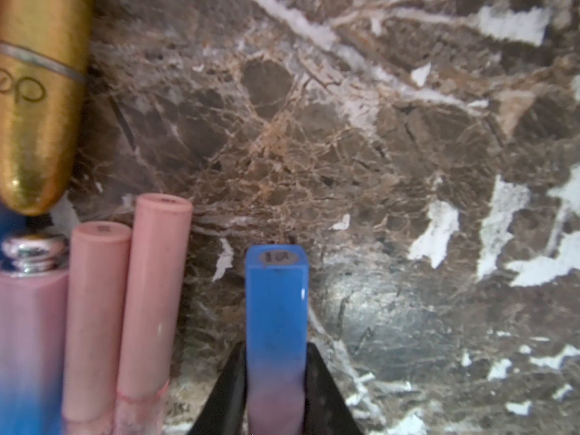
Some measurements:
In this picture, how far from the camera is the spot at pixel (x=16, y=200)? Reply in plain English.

Roughly 6.5cm.

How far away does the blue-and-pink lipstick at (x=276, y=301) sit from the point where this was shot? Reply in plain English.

The camera is 7.3cm from the blue-and-pink lipstick at (x=276, y=301).

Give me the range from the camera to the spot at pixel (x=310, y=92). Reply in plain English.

Somewhere near 8.1cm.

